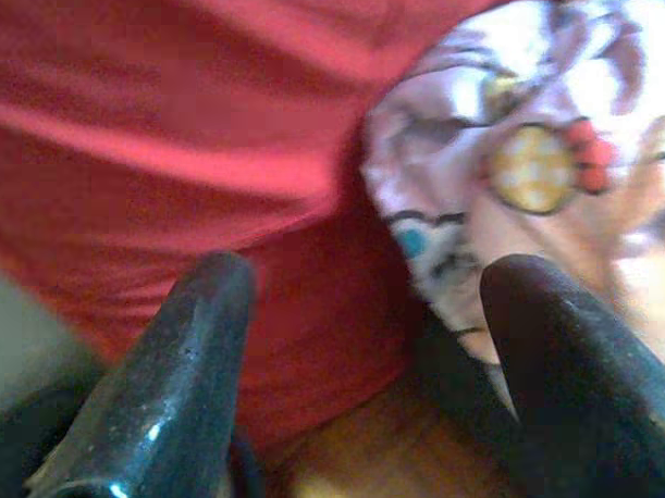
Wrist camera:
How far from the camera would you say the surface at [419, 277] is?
37.6 cm.

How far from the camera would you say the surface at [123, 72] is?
18.6 cm.

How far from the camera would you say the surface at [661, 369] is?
6.1 cm.

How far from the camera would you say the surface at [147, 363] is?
6.2 cm.

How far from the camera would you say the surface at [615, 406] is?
5.9 cm.

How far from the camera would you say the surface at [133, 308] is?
33.9 cm.

